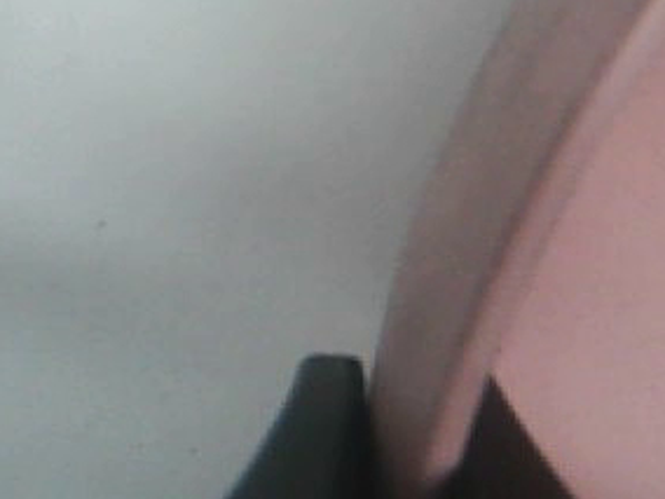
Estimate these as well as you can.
What's the distance to the surface at (247, 376) from the camera position? Give it in inches. 7.8 inches
If I'm looking through this camera, how far away is the surface at (132, 495)? Give it in inches. 7.8 inches
From this vantage point, how far off is the surface at (305, 97)? Give it in inches. 7.2 inches
What's the distance from my viewpoint to the surface at (167, 176)? Give it in inches. 6.9 inches
I'd like the distance from the camera to the surface at (141, 326). Give it in inches. 7.3 inches
The surface at (251, 176) is how far from the camera? Give it in inches. 7.2 inches
